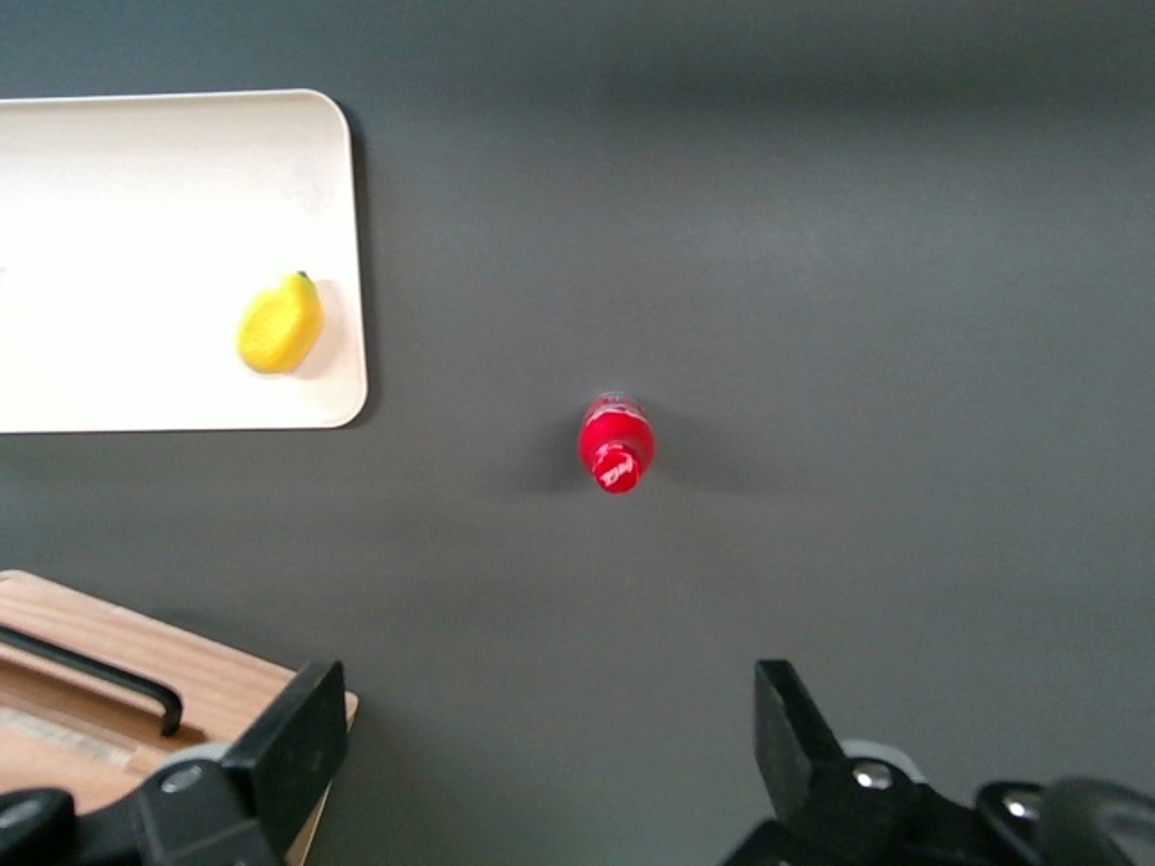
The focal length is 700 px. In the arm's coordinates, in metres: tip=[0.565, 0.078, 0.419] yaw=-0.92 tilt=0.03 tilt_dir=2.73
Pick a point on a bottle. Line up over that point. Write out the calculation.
Bottle: at (616, 441)
Where the gripper would land: (586, 452)
Gap right in the picture ≈ 0.019 m
Gap up in the picture ≈ 0.010 m
Picture right, in the arm's axes = (cos(yaw), sin(yaw)) = (cos(-0.92), sin(-0.92)) = (0.606, -0.796)
Picture up, in the arm's axes = (-sin(yaw), cos(yaw)) = (0.796, 0.606)
Move = gap right · picture right + gap up · picture up = 0.019 · (0.606, -0.796) + 0.010 · (0.796, 0.606) = (0.019, -0.009) m
Goal = tip + move = (0.565, 0.078) + (0.019, -0.009) = (0.584, 0.069) m
Distance to move = √(0.019² + (-0.009)²) = 0.021 m
Lined up to begin with (within 0.02 m)? 0.021 ≥ 0.02, so no
